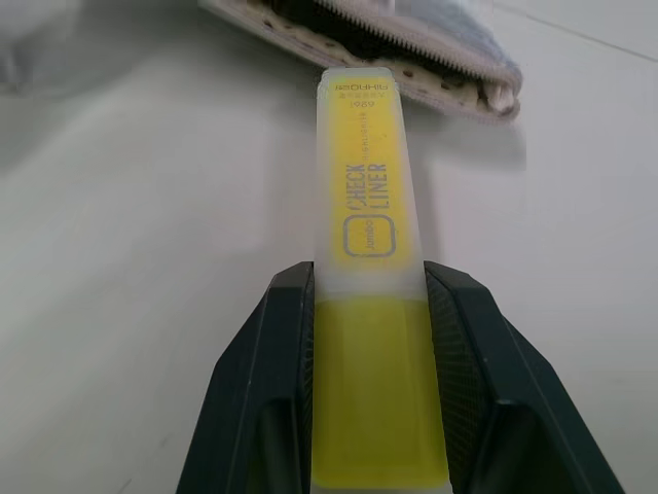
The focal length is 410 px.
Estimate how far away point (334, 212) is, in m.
0.10
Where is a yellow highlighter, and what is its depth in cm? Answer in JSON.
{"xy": [377, 429], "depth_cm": 7.3}
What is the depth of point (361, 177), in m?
0.10
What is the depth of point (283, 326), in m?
0.07
